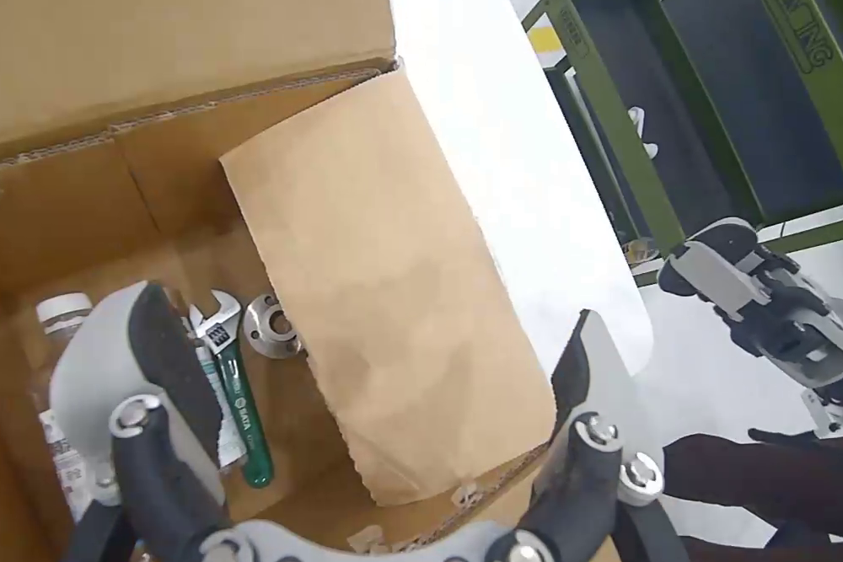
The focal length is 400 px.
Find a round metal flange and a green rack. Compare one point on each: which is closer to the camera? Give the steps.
Round metal flange: pixel (271, 324), depth ≈ 33.5 cm
Green rack: pixel (770, 98), depth ≈ 94.3 cm
Compare the depths: 33.5 < 94.3
Answer: round metal flange
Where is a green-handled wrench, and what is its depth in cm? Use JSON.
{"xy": [237, 394], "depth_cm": 31.0}
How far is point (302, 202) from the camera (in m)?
0.230
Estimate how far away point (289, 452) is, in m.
0.320
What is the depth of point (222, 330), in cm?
31.6
